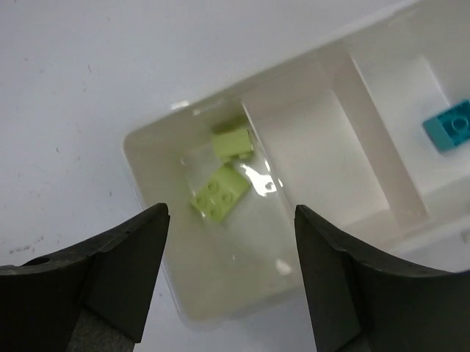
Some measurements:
Which way should the camera pan to push the teal lego @ (449, 126) out of the frame as quickly as possible: left or right?
left
Before grasping, the arm should get the tray @ (139, 172) into the image centre. Should the camera yaw left or right?
left
Is the right half of the image free of the part of the tray @ (139, 172)?
yes
